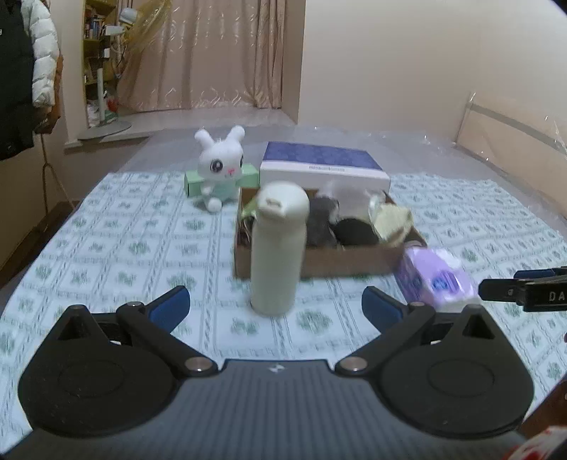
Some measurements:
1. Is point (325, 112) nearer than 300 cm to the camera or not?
Yes
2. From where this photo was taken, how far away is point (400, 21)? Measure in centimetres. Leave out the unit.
109.6
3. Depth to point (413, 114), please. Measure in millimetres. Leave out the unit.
1429
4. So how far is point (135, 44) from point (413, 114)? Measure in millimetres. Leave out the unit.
1847
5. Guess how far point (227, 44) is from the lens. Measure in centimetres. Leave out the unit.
169.0
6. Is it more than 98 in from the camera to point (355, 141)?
No
